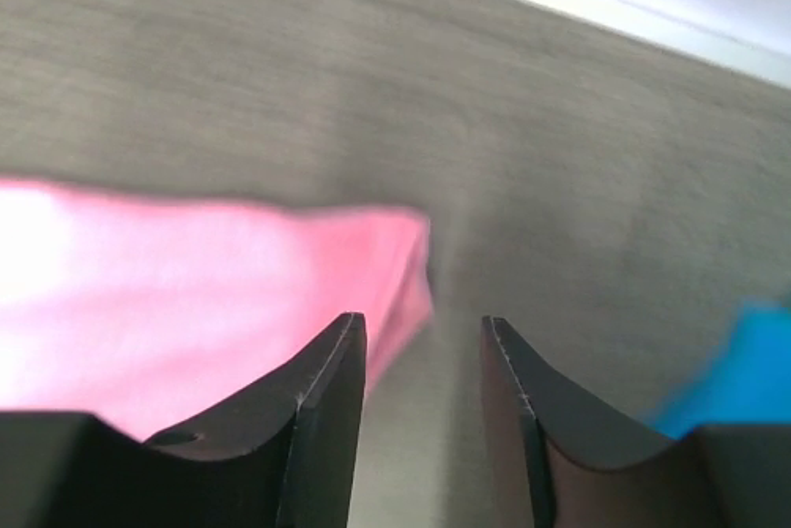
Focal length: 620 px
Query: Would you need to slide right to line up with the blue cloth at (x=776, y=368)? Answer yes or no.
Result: yes
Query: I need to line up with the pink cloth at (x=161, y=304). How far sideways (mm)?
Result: 81 mm to the left
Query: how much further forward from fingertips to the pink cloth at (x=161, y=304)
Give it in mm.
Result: 29 mm
